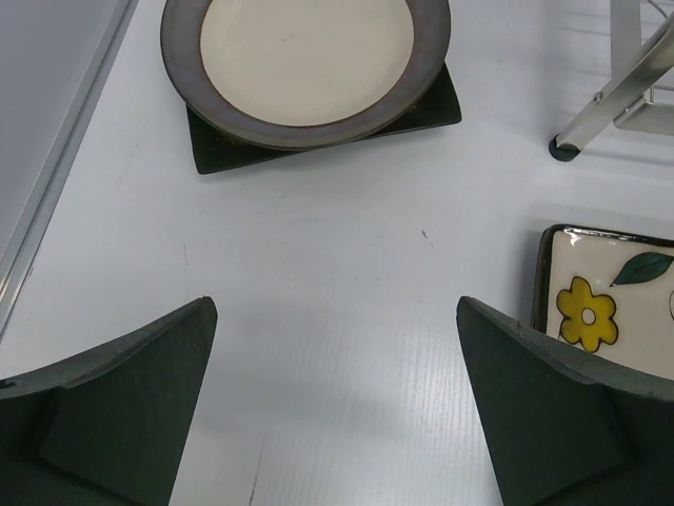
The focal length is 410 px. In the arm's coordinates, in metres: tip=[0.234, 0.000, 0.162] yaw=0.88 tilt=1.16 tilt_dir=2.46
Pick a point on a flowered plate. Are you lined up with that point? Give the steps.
Flowered plate: pixel (605, 281)
Spot straight below the gripper: (346, 340)
Error right in the picture ≈ 0.179 m
Error up in the picture ≈ 0.036 m
Picture right, in the arm's axes = (cos(yaw), sin(yaw)) = (cos(0.88), sin(0.88)) = (0.637, 0.771)
Picture up, in the arm's axes = (-sin(yaw), cos(yaw)) = (-0.771, 0.637)
Move = error right × picture right + error up × picture up = 0.179 × (0.637, 0.771) + 0.036 × (-0.771, 0.637) = (0.086, 0.161) m
New position = tip + move = (0.234, 0.000) + (0.086, 0.161) = (0.320, 0.161) m
Length of the move = √(0.086² + 0.161²) = 0.183 m
Lined up (within 0.02 m)? 0.183 ≥ 0.02, so no
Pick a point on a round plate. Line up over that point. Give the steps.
Round plate: pixel (237, 127)
Spot straight below the gripper: (346, 340)
Error right in the picture ≈ -0.076 m
Error up in the picture ≈ 0.146 m
Picture right, in the arm's axes = (cos(yaw), sin(yaw)) = (cos(0.88), sin(0.88)) = (0.637, 0.771)
Picture up, in the arm's axes = (-sin(yaw), cos(yaw)) = (-0.771, 0.637)
Move = error right × picture right + error up × picture up = -0.076 × (0.637, 0.771) + 0.146 × (-0.771, 0.637) = (-0.161, 0.034) m
New position = tip + move = (0.234, 0.000) + (-0.161, 0.034) = (0.073, 0.034) m
Length of the move = √((-0.161)² + 0.034²) = 0.165 m
Lined up before the move (within 0.02 m)? 0.165 ≥ 0.02, so no
